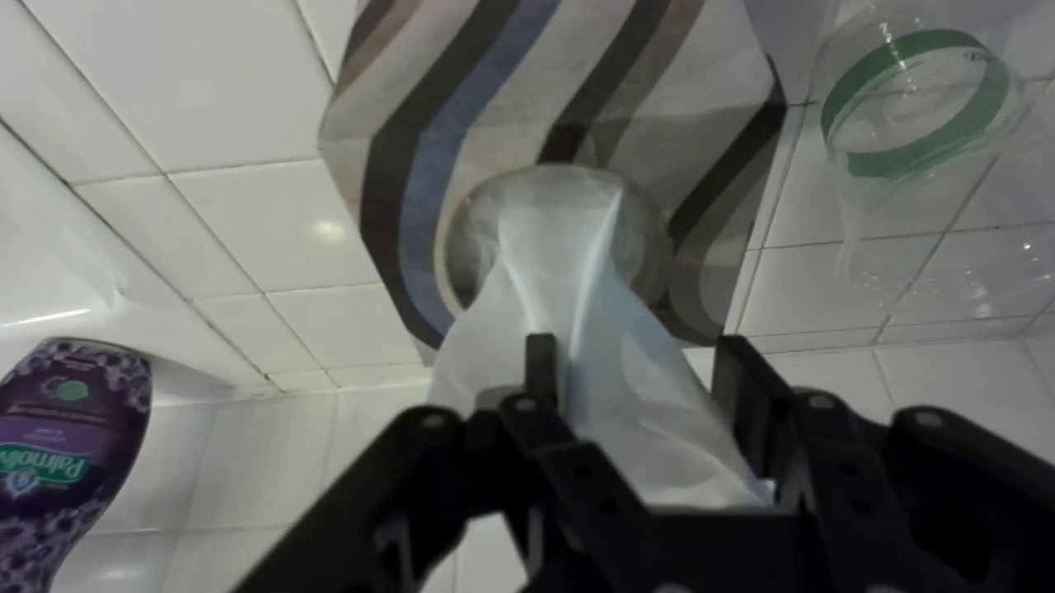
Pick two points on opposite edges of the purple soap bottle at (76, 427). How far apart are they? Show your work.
Actual size: about 14.4 cm
Endpoints: (76, 338), (76, 543)
Size in the image = 543 - 338 = 205 px
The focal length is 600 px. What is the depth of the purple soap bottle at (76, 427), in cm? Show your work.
Depth = focal length * actual size / size in the image = 600 * 14.4 / 205 = 42.1 cm
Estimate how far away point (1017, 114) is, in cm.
29.6
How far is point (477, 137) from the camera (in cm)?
14.9
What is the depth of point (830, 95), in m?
0.255
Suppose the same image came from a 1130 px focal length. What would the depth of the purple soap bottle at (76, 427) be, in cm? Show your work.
Depth = focal length * actual size / size in the image = 1130 * 14.4 / 205 = 79.4 cm
